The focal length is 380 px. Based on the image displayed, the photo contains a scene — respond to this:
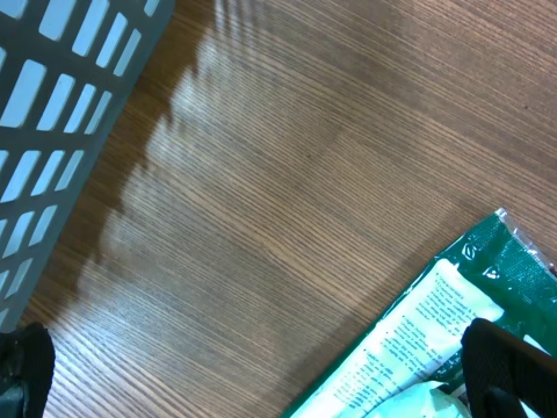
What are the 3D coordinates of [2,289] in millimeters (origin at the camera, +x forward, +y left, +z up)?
(223, 169, -49)

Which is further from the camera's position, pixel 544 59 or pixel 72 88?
pixel 544 59

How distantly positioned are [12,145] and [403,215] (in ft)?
0.734

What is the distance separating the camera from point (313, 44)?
0.249m

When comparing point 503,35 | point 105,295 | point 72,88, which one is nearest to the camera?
point 72,88

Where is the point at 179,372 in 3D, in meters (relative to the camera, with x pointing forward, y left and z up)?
(0.274, 0.073, -0.120)

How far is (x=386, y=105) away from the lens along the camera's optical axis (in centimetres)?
25.0

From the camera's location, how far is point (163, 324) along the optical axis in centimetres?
27.2

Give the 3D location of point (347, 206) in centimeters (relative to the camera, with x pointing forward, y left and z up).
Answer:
(25.7, -4.6, 0.2)

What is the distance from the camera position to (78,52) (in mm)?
169

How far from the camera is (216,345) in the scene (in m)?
0.271

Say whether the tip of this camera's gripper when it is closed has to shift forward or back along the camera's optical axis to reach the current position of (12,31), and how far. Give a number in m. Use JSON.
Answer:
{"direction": "forward", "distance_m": 0.030}

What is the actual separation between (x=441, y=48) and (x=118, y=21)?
19.5 cm

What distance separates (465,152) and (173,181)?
0.649 feet

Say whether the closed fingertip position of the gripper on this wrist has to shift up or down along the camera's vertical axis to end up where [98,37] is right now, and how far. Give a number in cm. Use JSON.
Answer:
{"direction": "up", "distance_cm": 11.6}

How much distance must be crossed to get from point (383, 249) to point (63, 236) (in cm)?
22.9

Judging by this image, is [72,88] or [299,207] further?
[299,207]

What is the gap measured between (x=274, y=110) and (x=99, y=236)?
154 mm

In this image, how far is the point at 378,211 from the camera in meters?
0.256

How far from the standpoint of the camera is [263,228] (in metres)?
0.262

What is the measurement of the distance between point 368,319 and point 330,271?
43 millimetres

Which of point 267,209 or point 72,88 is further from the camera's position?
point 267,209

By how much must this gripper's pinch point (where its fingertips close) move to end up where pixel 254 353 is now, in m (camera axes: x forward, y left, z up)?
(0.175, 0.013, -0.070)

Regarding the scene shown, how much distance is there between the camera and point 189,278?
0.268 m

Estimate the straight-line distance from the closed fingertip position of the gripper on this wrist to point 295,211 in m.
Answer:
0.168

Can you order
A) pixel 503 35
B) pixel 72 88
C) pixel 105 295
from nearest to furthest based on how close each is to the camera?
pixel 72 88
pixel 503 35
pixel 105 295

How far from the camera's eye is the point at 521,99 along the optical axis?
0.805 feet
